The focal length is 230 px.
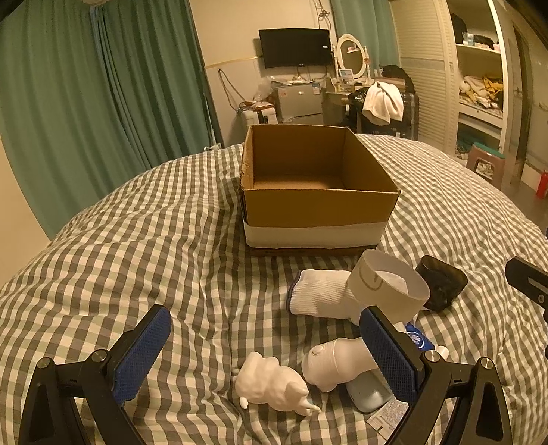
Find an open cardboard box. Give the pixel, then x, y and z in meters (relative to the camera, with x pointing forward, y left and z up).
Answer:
(317,199), at (0.243, -0.046, 0.025)

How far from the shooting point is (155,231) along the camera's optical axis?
10.93 inches

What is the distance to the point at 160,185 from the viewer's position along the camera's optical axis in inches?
16.55

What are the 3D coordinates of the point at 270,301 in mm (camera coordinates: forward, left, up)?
(250, 3, -90)

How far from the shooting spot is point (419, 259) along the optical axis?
283mm

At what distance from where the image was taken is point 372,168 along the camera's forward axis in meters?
0.308

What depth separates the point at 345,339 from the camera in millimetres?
183

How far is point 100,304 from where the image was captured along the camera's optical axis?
0.148 metres

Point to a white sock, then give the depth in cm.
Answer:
[320, 292], 21.0 cm

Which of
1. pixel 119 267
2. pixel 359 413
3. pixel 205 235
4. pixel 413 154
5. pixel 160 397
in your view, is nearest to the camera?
pixel 160 397

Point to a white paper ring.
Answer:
(389,289)

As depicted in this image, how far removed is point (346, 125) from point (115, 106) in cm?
213.3

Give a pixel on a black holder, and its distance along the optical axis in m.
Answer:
(442, 287), 0.212 m

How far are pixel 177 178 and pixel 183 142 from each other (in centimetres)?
197.3

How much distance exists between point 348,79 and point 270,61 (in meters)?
0.816

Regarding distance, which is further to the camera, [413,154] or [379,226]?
[413,154]

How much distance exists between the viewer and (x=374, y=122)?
1.248 m

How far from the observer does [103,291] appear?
0.158 m

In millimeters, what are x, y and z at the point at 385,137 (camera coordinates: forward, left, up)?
(702, -392, 303)

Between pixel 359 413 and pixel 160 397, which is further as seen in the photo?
pixel 359 413

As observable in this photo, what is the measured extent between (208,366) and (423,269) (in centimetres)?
26.1
